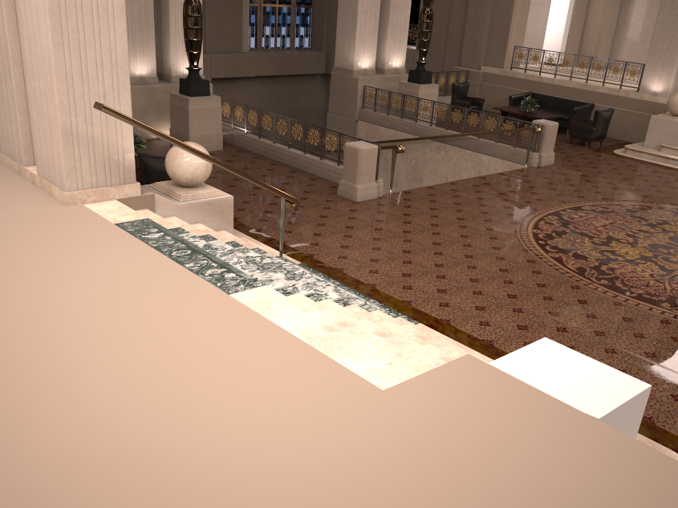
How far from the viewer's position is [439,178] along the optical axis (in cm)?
1561

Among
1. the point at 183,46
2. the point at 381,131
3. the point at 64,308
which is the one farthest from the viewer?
the point at 381,131

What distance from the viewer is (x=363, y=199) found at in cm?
1091

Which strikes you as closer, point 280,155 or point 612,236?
point 612,236

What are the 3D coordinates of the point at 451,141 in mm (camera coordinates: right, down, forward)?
(2376, -2363, 15221)

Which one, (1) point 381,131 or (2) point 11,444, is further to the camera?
(1) point 381,131

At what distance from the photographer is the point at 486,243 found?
9.41 meters

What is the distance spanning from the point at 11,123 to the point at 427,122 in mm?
11129

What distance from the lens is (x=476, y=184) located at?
1229 centimetres

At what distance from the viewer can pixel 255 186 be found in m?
11.3

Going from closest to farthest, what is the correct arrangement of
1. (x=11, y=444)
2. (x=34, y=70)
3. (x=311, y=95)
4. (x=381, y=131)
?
1. (x=11, y=444)
2. (x=34, y=70)
3. (x=381, y=131)
4. (x=311, y=95)

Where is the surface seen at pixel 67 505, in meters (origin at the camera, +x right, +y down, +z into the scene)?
(-1.15, 1.06, 2.91)

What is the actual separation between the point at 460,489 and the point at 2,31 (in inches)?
245

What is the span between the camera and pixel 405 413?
3.74 m

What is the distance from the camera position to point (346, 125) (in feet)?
57.2

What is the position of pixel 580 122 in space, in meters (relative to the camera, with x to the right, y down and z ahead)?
(5.35, -2.88, 15.96)

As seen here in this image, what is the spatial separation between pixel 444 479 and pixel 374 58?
15.3 m

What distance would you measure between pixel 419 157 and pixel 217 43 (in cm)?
921

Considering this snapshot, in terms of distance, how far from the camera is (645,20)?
72.6 ft

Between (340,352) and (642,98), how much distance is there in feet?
48.8

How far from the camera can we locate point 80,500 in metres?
2.94

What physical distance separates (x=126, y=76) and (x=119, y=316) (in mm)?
2944
